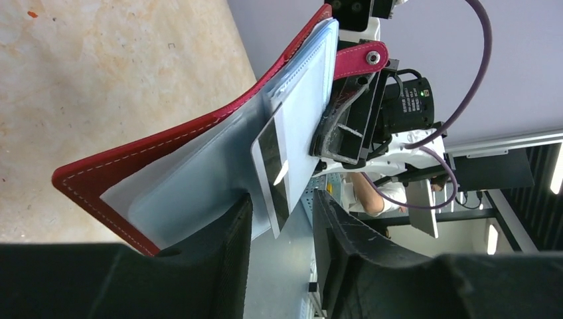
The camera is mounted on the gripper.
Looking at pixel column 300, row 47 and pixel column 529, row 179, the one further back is pixel column 529, row 179.
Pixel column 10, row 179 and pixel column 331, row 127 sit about 233 mm from each other.
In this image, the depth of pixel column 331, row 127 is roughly 180 mm.
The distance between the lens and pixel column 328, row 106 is 196 mm.
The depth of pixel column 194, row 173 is 112 mm.
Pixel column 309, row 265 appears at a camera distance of 869 mm.
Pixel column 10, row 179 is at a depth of 206 mm.
